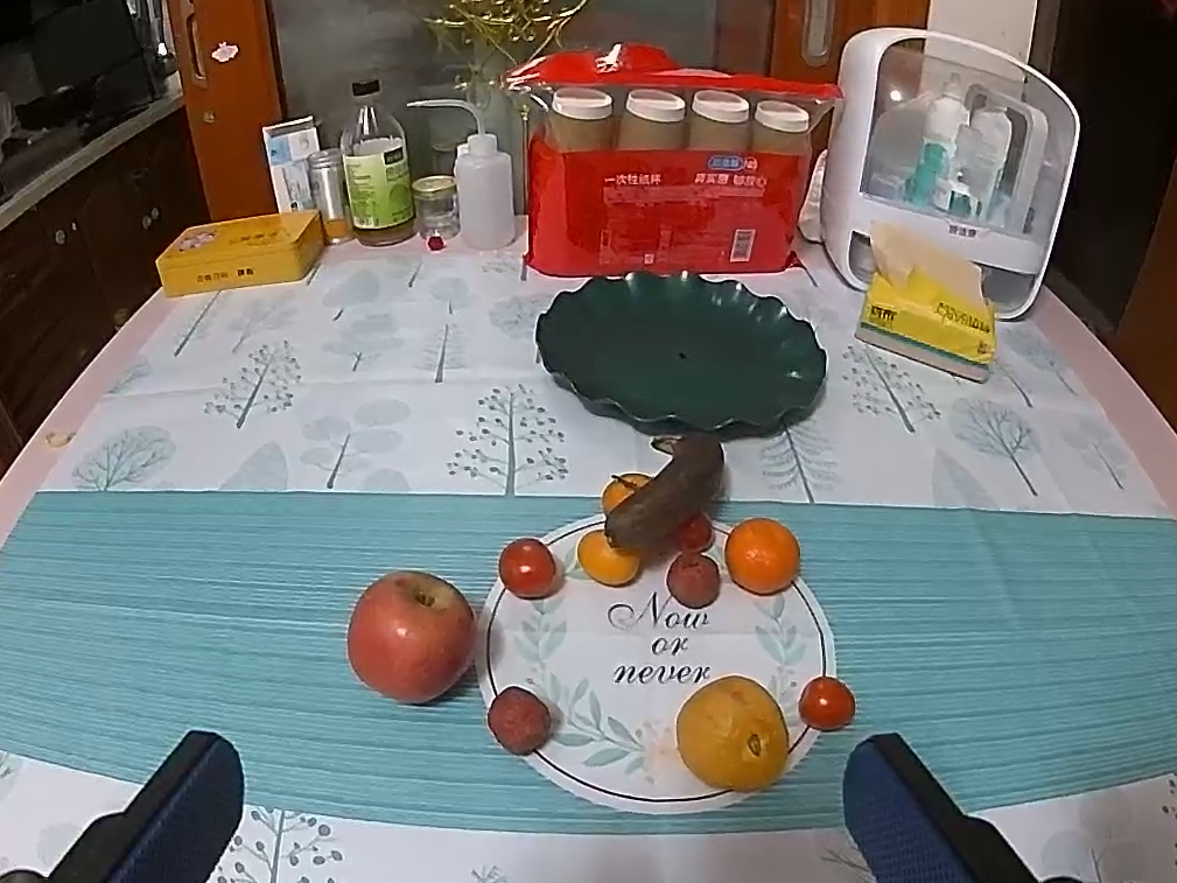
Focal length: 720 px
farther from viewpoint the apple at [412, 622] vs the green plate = The green plate.
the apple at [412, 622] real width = 2.5 in.
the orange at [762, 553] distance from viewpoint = 15.7 in.
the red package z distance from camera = 25.1 in.
